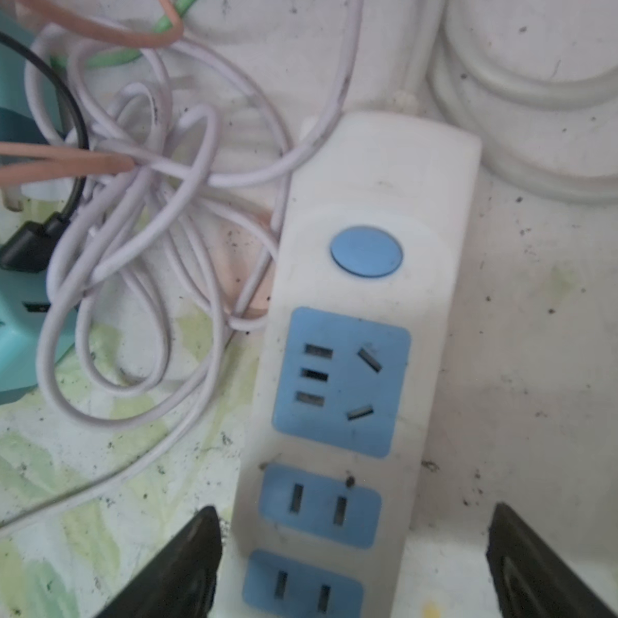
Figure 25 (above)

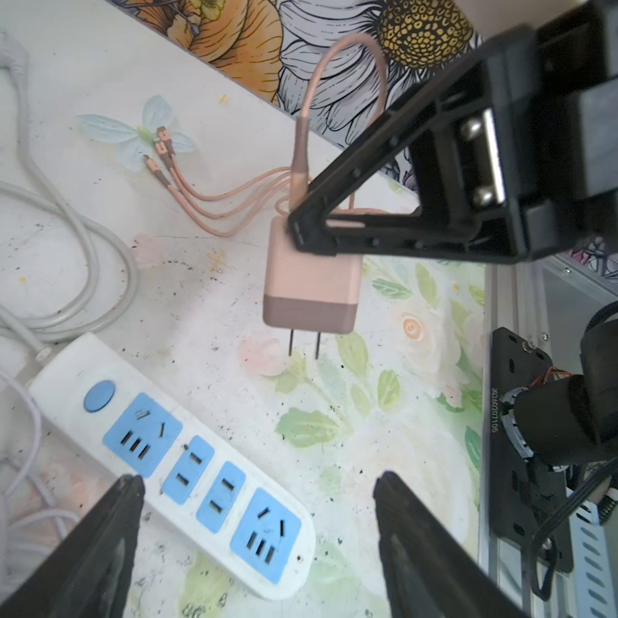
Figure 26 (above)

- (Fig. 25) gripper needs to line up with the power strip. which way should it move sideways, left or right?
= right
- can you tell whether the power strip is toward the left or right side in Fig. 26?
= left
